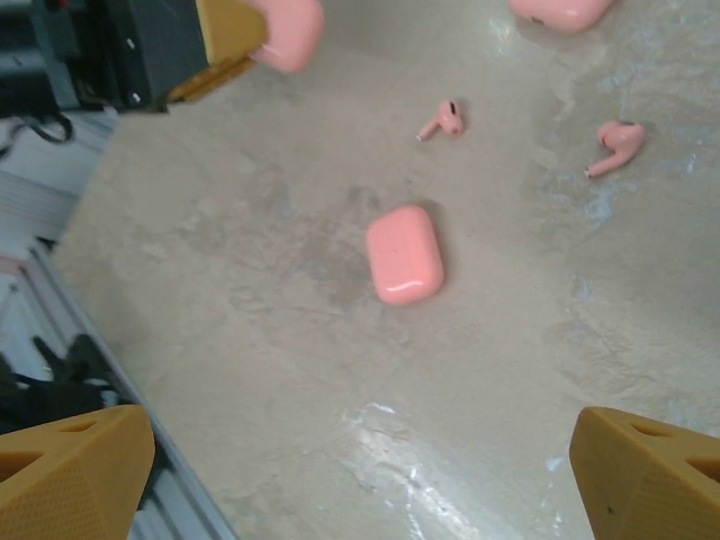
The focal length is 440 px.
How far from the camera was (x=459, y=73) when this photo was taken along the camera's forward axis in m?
0.297

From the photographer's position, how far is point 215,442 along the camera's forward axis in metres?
0.341

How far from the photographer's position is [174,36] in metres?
0.216

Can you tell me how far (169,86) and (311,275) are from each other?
0.155 metres

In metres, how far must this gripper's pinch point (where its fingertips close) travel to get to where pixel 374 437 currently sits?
0.192

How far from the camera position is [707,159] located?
0.694 ft

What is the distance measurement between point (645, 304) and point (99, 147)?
2.138 ft

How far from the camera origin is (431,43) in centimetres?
31.5

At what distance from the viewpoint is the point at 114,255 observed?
0.481 m

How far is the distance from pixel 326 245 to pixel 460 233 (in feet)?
0.333

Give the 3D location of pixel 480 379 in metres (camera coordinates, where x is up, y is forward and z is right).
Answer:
(-0.062, 0.245, 0.069)

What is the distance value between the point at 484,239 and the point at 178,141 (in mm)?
350

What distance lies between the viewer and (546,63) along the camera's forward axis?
0.266 m

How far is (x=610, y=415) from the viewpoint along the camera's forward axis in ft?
0.278

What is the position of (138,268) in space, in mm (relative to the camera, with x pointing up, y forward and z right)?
(-1, 451, -223)

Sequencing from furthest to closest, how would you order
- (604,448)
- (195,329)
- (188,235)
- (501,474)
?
(188,235) > (195,329) > (501,474) > (604,448)

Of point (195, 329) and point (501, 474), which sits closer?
point (501, 474)

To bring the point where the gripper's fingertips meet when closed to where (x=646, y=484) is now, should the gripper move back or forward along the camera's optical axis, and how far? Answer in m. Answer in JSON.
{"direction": "back", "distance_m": 0.023}

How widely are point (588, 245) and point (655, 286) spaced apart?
0.036m

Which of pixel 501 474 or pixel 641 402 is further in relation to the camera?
pixel 501 474

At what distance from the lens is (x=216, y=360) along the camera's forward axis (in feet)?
1.182

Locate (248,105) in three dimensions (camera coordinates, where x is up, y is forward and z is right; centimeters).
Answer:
(15.2, 41.3, -10.2)

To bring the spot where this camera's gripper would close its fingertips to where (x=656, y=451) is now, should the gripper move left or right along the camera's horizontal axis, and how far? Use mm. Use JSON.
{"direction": "right", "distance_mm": 48}

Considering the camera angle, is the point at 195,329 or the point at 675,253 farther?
the point at 195,329

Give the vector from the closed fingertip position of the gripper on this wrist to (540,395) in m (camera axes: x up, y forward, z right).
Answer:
(-0.032, 0.134, 0.094)

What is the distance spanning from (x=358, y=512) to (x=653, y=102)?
0.283m

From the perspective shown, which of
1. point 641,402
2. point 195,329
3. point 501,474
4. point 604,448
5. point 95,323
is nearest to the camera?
point 604,448
